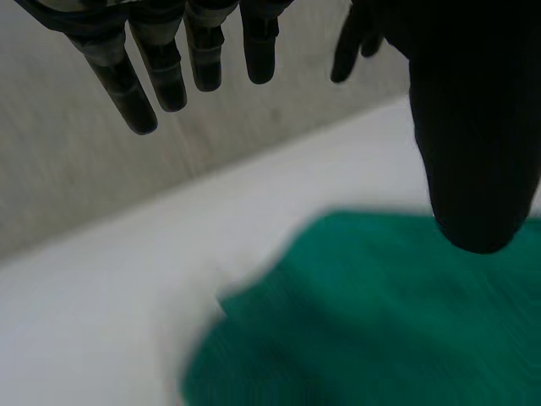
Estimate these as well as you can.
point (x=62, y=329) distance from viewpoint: 39.4 cm
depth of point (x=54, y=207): 58.3 cm
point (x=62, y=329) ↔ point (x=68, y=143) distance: 32.7 cm
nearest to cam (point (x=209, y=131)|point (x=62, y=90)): point (x=62, y=90)
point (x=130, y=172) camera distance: 62.3 cm
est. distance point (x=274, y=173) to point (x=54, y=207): 39.7 cm
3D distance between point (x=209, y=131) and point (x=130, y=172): 17.1 cm
